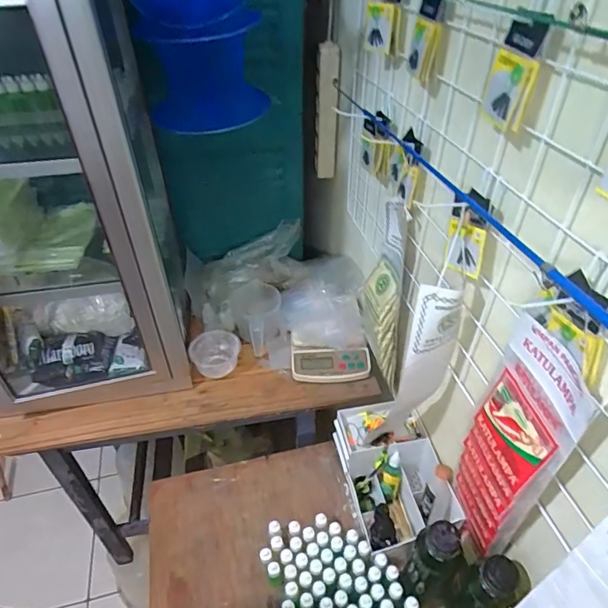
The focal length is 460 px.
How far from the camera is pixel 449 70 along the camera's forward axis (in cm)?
52.2

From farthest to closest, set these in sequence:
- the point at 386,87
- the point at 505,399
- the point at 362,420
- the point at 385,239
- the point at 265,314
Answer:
the point at 265,314 → the point at 362,420 → the point at 385,239 → the point at 386,87 → the point at 505,399

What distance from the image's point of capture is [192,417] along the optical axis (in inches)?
32.91

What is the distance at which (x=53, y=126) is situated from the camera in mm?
760

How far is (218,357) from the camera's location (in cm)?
94.0

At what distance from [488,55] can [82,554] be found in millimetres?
1831

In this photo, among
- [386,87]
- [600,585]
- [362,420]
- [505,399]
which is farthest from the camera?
[362,420]

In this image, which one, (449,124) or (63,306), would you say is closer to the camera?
(449,124)

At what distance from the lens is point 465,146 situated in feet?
1.709

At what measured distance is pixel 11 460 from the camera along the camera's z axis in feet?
5.011

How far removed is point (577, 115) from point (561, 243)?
4.29 inches

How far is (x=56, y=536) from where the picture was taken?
1.555 meters

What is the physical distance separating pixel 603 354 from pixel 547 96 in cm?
23.0

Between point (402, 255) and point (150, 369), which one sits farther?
point (150, 369)

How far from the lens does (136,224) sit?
3.051 ft

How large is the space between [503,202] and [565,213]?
0.288 ft

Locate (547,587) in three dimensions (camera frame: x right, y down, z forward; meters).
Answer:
(0.234, 0.272, 0.438)

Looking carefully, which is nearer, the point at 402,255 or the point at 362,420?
the point at 402,255

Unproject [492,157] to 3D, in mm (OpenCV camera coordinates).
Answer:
(200, -155, 484)

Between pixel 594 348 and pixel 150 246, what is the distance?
33.07 inches

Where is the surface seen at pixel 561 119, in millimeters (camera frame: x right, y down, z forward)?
(222, -159, 392)

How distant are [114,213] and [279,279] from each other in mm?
376

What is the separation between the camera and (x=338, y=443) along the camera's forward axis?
2.723 ft
